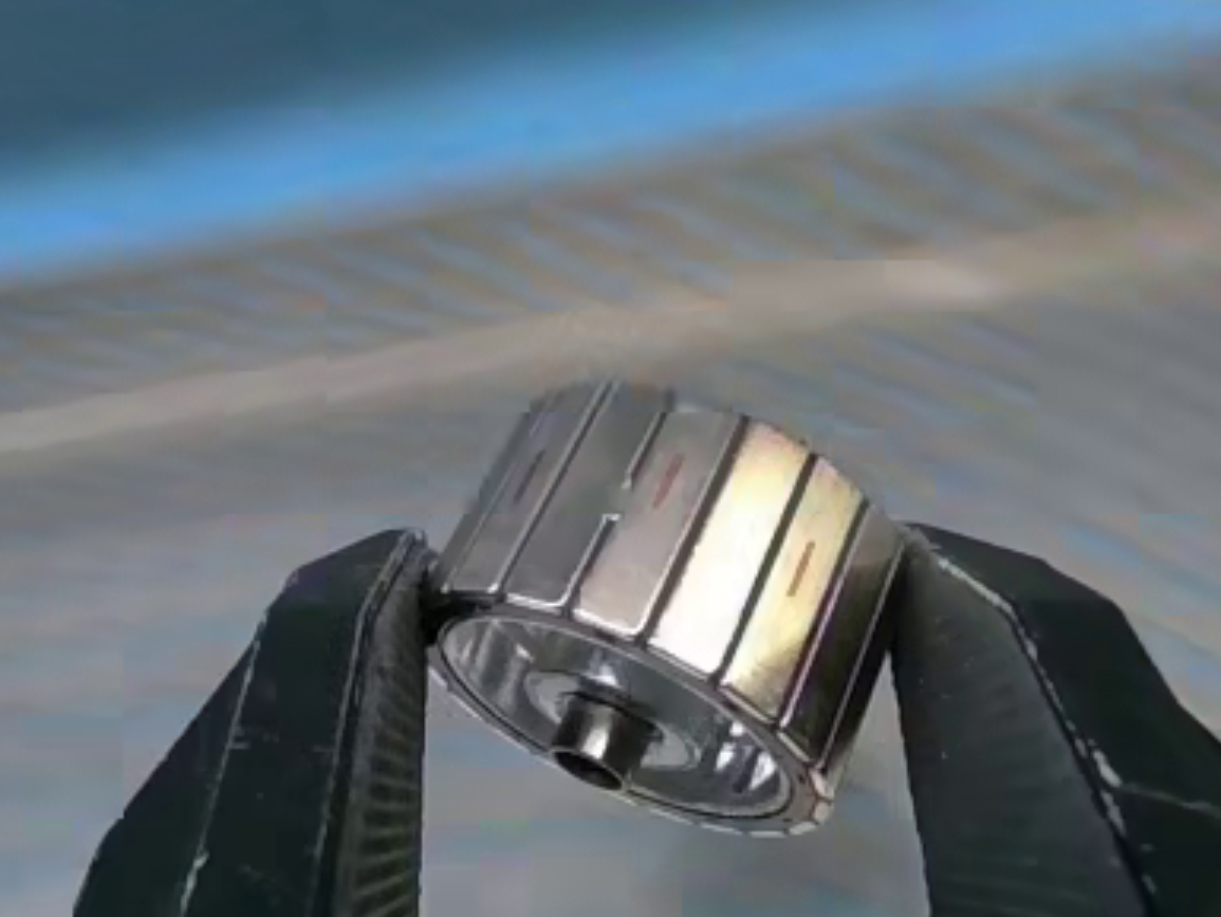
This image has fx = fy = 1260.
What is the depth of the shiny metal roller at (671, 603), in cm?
9.4
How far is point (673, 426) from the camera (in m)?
0.10
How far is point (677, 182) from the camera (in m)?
0.24
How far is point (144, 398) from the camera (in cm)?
27.4
